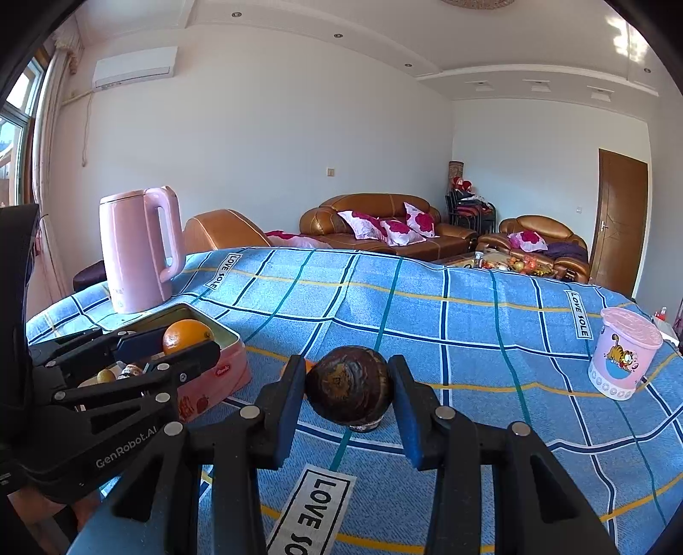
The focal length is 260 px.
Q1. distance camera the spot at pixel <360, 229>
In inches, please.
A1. ~90.9 inches

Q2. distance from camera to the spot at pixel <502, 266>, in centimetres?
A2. ~160.8 centimetres

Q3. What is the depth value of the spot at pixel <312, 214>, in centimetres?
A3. ~250.8 centimetres

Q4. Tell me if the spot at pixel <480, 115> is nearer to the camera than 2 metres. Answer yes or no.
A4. no

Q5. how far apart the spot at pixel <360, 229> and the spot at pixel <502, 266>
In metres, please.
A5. ~1.262 metres

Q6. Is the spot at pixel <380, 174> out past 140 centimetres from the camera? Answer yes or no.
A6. yes

